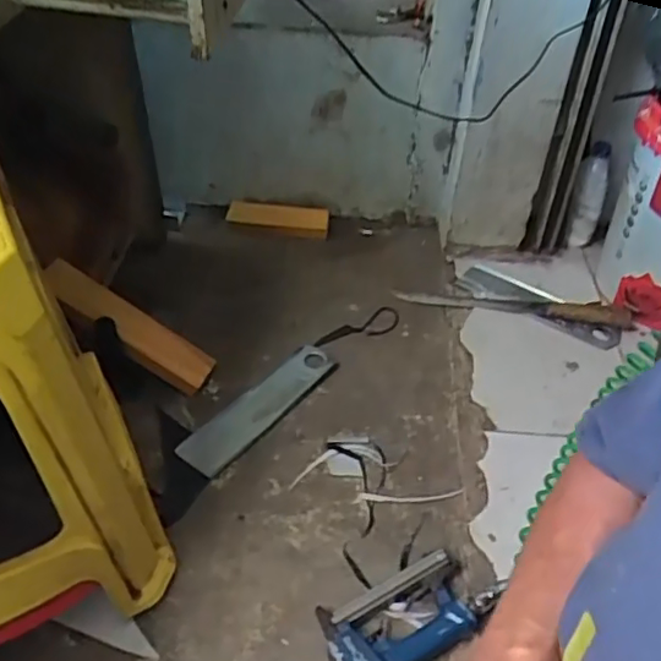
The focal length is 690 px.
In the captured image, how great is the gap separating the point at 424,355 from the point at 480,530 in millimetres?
355

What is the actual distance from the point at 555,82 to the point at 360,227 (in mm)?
460

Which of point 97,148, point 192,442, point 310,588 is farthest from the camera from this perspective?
point 97,148

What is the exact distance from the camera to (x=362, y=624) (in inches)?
32.88

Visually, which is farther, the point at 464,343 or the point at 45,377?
the point at 464,343

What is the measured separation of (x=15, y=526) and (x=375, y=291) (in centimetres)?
79.9

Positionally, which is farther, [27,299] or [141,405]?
[141,405]

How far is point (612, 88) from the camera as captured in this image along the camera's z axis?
1.274 metres

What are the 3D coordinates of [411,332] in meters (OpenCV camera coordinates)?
(0.146, 0.003, 1.242)

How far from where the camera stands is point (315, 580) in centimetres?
88.4

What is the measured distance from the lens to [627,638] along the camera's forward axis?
0.273m

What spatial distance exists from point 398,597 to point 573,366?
1.801ft

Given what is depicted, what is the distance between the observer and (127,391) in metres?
1.030

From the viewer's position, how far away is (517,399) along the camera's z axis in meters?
1.122

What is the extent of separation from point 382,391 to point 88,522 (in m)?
0.550

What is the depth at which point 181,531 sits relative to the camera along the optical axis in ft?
2.941

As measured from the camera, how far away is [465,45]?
1306mm

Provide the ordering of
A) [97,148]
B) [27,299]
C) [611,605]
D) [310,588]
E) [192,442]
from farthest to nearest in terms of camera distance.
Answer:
[97,148] → [192,442] → [310,588] → [27,299] → [611,605]

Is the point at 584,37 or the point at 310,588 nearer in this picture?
the point at 310,588

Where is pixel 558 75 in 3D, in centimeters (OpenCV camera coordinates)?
(40.4, -45.1, 122.8)

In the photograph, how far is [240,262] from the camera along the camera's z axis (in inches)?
52.47

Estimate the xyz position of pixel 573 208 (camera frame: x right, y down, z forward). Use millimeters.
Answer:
(494, -248, 1411)

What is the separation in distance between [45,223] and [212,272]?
0.332 meters
